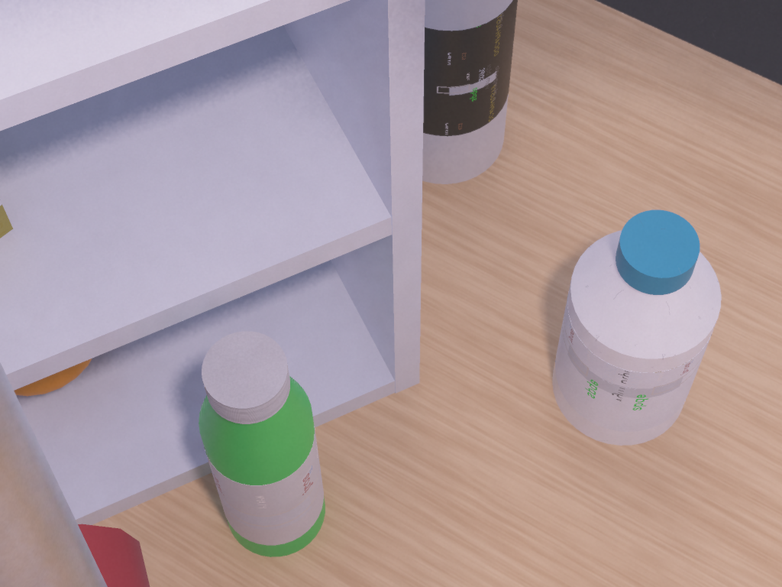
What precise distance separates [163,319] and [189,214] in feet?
0.13

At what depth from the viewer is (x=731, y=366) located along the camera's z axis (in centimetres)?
65.3

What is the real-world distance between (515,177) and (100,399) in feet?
0.74

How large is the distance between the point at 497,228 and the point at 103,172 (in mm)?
223

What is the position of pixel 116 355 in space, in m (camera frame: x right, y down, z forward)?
(-0.122, 0.028, 0.645)

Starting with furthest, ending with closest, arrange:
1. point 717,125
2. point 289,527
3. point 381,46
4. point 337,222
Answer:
point 717,125 > point 289,527 > point 337,222 > point 381,46

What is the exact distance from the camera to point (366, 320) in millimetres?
643

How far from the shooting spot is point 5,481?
0.873ft

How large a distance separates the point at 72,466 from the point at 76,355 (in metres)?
0.13

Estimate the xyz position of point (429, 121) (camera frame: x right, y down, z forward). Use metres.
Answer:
(0.018, -0.078, 0.660)

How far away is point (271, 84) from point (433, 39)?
90 millimetres

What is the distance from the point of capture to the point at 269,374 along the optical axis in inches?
19.76

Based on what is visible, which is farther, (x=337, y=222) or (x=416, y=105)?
(x=337, y=222)

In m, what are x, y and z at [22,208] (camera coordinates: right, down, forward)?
(-0.133, -0.031, 0.524)

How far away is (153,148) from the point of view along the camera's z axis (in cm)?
53.6

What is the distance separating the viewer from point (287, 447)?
0.53 metres

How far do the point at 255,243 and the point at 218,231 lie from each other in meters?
0.01

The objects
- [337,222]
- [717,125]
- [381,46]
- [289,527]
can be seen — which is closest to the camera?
[381,46]

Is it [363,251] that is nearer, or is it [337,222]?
[337,222]

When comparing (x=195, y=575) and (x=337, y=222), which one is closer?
(x=337, y=222)

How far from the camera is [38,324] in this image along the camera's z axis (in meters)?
0.50

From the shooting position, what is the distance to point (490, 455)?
633 millimetres

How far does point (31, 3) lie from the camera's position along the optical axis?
15.58 inches
